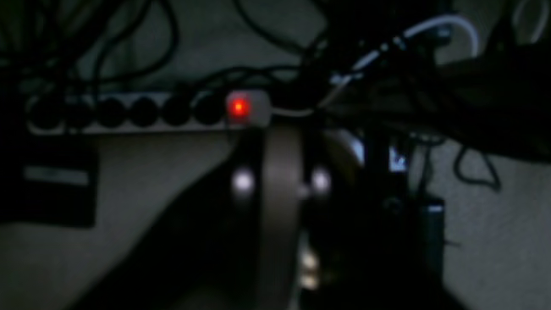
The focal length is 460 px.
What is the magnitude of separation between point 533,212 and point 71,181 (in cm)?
64.0

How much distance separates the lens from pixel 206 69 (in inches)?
23.40

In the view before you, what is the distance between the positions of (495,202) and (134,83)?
0.51 m

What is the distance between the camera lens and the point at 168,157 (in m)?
0.63

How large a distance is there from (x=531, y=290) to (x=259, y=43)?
517mm

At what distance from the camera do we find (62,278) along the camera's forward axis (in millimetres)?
651

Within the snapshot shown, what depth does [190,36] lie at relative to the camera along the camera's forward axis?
59.0 cm

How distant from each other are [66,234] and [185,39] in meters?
0.32

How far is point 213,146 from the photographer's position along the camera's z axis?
62.7 cm

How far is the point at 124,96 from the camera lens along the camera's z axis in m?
0.59

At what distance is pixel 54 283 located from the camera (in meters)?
0.65

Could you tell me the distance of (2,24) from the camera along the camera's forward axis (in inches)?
23.04

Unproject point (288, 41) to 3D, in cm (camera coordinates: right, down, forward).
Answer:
(1.5, -14.1, 58.4)

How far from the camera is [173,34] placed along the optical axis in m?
0.59

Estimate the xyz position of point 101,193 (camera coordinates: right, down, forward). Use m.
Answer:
(-0.244, 0.055, 0.640)

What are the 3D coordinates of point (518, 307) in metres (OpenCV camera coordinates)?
(0.353, 0.221, 0.659)

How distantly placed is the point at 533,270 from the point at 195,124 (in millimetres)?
515

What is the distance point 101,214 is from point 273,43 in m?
0.34
